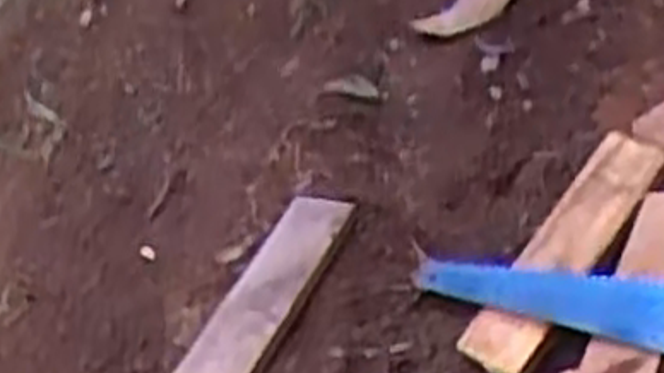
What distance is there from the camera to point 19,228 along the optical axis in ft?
4.592

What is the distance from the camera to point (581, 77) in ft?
3.828

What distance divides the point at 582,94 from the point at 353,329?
1.021ft

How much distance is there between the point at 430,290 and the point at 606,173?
0.179m

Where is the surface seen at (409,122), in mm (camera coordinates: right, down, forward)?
(79, -65, 1271)

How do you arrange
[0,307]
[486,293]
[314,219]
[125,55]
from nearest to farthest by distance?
[486,293] < [314,219] < [0,307] < [125,55]

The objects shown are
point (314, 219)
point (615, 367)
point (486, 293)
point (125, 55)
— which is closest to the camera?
point (615, 367)

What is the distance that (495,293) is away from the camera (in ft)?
3.305

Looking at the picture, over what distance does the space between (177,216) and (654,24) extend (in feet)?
1.647

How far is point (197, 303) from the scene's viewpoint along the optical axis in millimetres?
1137

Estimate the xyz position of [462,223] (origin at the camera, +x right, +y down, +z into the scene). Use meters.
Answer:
(0.118, 0.033, 1.123)

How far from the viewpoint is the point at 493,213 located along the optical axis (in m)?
1.119

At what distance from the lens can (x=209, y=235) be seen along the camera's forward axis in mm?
1215

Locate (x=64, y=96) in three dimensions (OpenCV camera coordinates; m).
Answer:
(-0.332, -0.112, 1.582)

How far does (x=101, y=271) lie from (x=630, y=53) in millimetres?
548

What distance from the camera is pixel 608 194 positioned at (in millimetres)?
1025

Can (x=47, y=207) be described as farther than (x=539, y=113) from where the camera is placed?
Yes

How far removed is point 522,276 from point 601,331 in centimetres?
8.3

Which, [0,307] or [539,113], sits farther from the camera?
[0,307]

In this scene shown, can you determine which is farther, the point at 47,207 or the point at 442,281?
the point at 47,207

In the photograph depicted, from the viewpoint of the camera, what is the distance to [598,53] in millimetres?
1175

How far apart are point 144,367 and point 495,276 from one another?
0.326 metres

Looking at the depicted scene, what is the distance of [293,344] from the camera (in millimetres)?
1043
